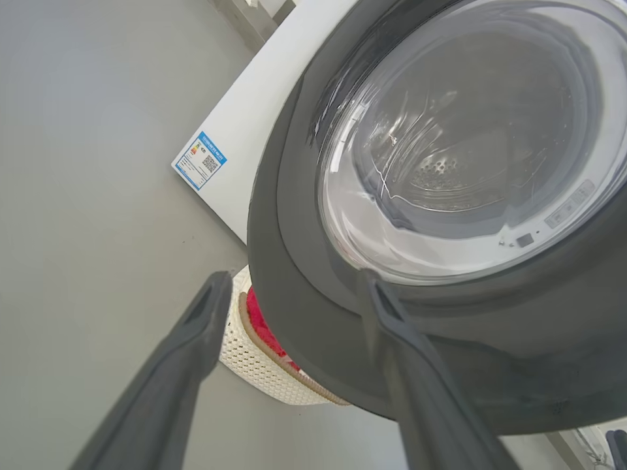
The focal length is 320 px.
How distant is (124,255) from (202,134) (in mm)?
260

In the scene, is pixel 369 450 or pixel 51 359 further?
pixel 369 450

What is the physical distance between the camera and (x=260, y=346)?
47.8 cm

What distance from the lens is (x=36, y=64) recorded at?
47.7cm

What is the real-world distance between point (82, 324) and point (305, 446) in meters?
0.47

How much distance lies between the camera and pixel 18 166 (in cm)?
40.1

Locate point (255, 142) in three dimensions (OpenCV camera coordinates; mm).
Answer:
(-103, -163, 558)

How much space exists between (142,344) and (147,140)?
0.38 m

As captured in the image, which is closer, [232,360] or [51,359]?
[51,359]

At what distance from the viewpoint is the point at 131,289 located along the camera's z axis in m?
0.46

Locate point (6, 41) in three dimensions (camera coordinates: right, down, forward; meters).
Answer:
(-0.481, -0.307, 0.451)

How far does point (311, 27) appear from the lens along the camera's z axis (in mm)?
450

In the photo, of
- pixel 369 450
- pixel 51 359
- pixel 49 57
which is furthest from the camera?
pixel 369 450

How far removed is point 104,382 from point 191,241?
272mm

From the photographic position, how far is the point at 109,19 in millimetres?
629

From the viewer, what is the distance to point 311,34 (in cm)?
45.3

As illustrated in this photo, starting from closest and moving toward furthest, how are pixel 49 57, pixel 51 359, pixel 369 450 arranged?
pixel 51 359
pixel 49 57
pixel 369 450

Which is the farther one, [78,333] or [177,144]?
[177,144]

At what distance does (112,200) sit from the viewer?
0.49 metres

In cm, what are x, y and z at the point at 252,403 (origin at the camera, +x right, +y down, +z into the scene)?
(-10.9, 30.2, 54.4)

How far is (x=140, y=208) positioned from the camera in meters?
0.52

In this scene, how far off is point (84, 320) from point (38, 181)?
20.9cm

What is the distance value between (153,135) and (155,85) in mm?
136
